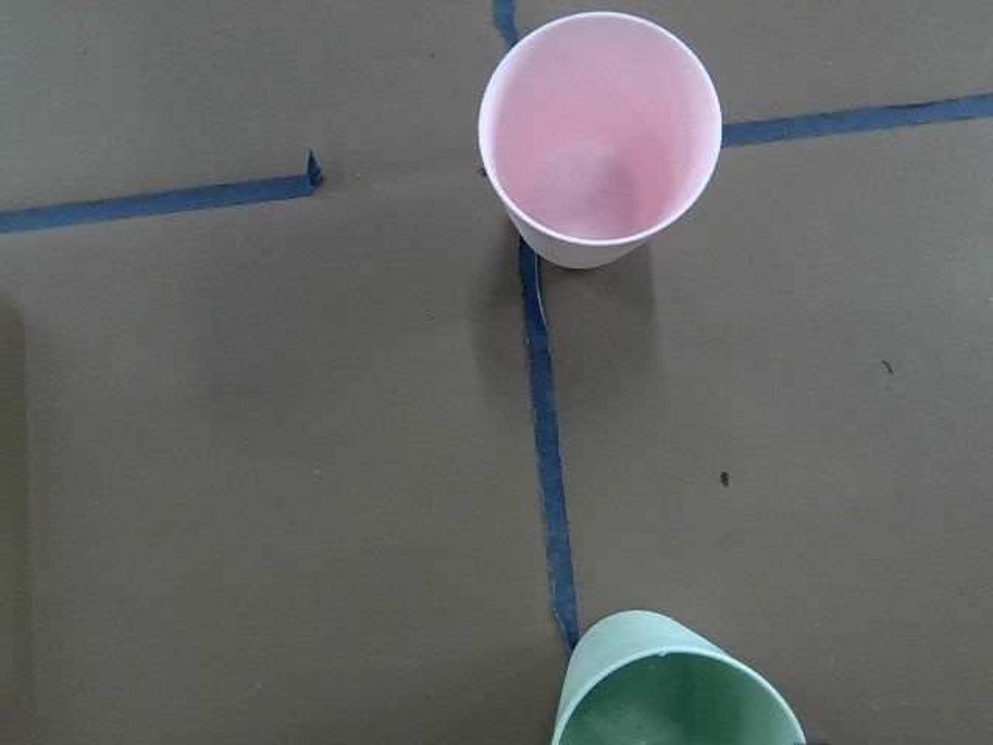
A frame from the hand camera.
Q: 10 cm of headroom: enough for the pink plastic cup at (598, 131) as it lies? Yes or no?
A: Yes.
